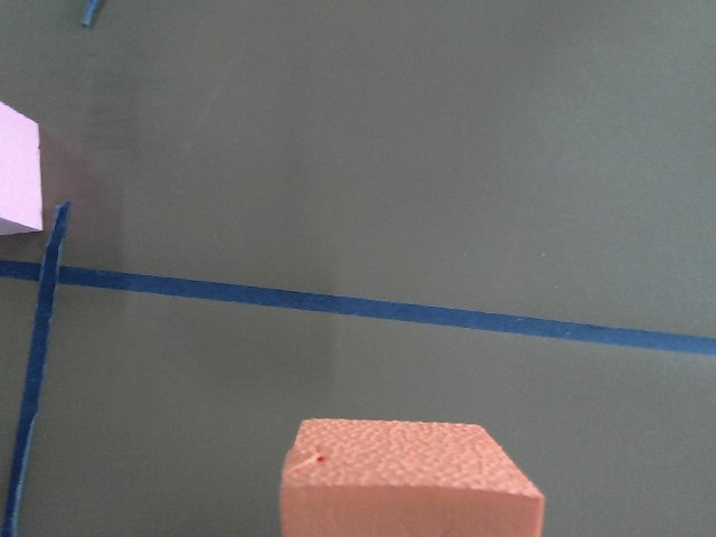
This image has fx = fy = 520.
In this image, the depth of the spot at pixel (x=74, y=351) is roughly 28.3cm.
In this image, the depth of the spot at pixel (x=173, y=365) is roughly 28.3cm.
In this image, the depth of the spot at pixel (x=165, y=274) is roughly 28.8cm.
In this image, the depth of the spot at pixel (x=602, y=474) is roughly 28.2cm.
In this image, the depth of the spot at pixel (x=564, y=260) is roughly 29.4cm.
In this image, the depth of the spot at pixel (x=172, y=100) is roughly 29.9cm.
